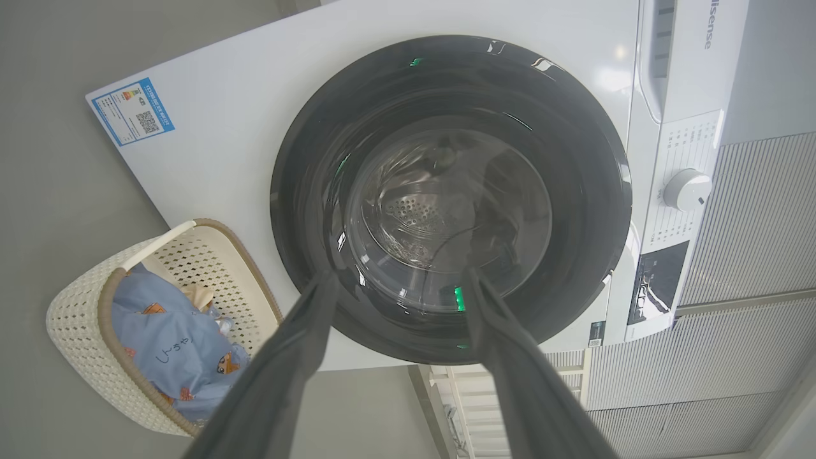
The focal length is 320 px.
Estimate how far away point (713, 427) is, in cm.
160.0
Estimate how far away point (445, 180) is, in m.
0.457
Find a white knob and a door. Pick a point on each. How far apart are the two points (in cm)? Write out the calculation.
White knob: at (685, 189), depth ≈ 38.5 cm
Door: at (573, 160), depth ≈ 36.4 cm
Offset in the image plane ≈ 16.0 cm
Depth offset = 38.5 - 36.4 = 2.1 cm
Distance = √(offset in the image plane² + depth offset²) = √(16.0² + 2.1²) = 16.1 cm
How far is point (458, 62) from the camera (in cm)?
31.8
